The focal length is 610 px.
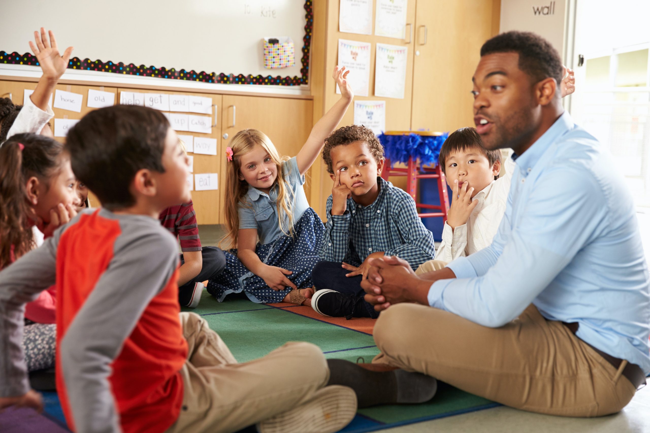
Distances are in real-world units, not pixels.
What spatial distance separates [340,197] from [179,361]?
128cm

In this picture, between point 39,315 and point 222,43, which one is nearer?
point 39,315

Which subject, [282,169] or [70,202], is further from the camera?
[282,169]

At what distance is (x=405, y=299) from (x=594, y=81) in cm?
552

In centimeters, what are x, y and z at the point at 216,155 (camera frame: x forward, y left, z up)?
(416, 74, 42)

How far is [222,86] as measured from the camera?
4.15 meters

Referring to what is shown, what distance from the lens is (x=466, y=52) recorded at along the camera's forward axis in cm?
503

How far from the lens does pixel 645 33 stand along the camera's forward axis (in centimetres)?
556

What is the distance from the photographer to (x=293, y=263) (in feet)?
8.28

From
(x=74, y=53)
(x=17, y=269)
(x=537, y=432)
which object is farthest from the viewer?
(x=74, y=53)

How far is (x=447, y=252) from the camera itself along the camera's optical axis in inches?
80.0

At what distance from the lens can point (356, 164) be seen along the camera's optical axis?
215 cm

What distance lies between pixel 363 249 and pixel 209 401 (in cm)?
133

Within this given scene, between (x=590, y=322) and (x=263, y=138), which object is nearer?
(x=590, y=322)

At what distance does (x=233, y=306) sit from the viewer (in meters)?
2.33

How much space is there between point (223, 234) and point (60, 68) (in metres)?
2.30

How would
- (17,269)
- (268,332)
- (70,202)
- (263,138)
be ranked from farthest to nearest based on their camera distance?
1. (263,138)
2. (268,332)
3. (70,202)
4. (17,269)

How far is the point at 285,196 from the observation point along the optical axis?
2.50 meters

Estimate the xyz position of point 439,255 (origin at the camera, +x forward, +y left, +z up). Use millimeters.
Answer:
(2037, -384, -132)

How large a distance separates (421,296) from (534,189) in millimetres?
333

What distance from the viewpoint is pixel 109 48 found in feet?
12.5

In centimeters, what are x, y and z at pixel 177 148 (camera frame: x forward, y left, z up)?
(93, 23, 10)

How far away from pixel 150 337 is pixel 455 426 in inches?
25.3
